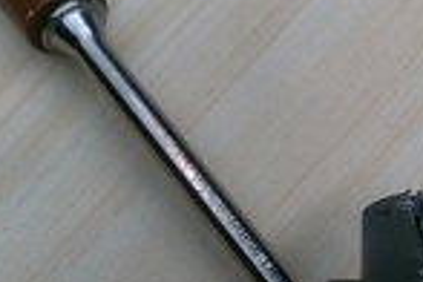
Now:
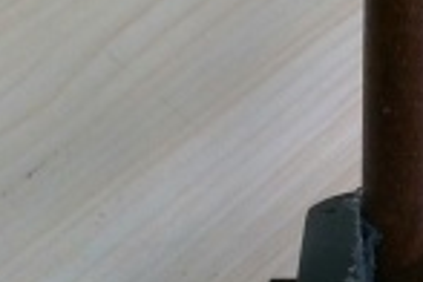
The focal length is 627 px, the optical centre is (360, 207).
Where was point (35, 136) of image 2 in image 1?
out of view
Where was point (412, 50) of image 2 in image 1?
moved
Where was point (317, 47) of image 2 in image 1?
out of view
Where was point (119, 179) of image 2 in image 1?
out of view
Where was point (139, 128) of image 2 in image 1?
out of view
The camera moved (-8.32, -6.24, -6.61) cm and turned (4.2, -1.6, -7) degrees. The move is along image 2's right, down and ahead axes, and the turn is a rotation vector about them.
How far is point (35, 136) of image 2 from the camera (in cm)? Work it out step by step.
Match in image 1: out of view, so can't triangulate
Depth by eye ~ 20.3 cm
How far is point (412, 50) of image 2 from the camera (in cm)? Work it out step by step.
Match in image 1: it moved, so can't triangulate
Depth by eye ~ 7.8 cm
